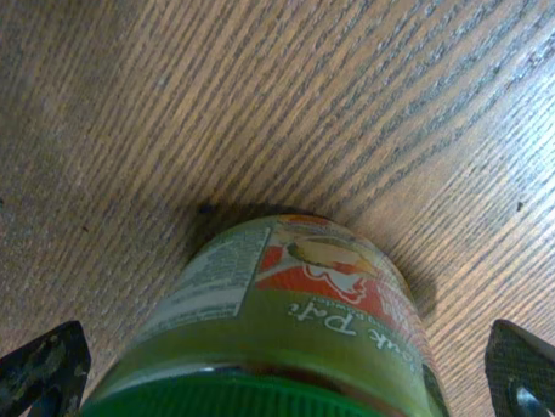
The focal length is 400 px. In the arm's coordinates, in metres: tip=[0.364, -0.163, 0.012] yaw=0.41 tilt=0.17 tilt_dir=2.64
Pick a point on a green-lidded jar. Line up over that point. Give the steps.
Green-lidded jar: pixel (282, 336)
Going straight down, the gripper lands at: (297, 294)
Gap right in the picture ≈ 0.002 m
Gap up in the picture ≈ 0.023 m, ignoring height (the point only appears below the landing spot because of the viewpoint)
Picture right, in the arm's axes = (cos(yaw), sin(yaw)) = (cos(0.41), sin(0.41)) = (0.917, 0.399)
Picture up, in the arm's axes = (-sin(yaw), cos(yaw)) = (-0.399, 0.917)
Move = gap right × picture right + gap up × picture up = 0.002 × (0.917, 0.399) + 0.023 × (-0.399, 0.917) = (-0.007, 0.022) m
Goal = tip + move = (0.364, -0.163) + (-0.007, 0.022) = (0.357, -0.141) m
Distance to move = √((-0.007)² + 0.022²) = 0.023 m
Lined up before moving (within 0.02 m)? 0.023 ≥ 0.02, so no
